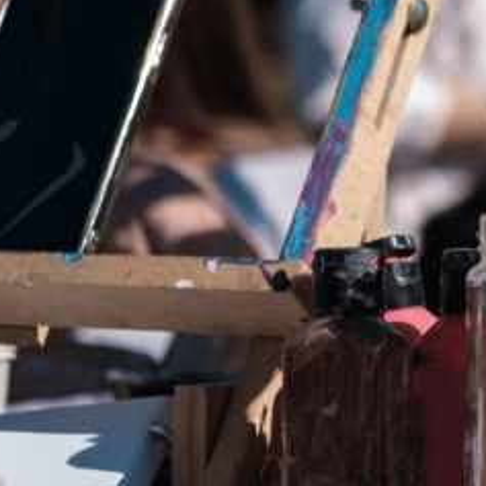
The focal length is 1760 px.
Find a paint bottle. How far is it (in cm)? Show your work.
Position in the image: (405, 288)
Opposite edges: (392, 236), (415, 343)
Size in the image = √((415 − 392)² + (343 − 236)²) = 109 px
True size ≈ 4.5 cm
Depth = focal length × true size ÷ size in the image = 1760 × 4.5 ÷ 109 = 72.7 cm
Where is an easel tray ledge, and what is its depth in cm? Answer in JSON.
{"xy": [126, 292], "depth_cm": 73.5}
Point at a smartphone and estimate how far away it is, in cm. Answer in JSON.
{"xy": [60, 93], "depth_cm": 83.6}
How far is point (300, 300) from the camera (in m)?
0.714
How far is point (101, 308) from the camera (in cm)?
75.0
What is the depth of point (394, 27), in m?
0.800
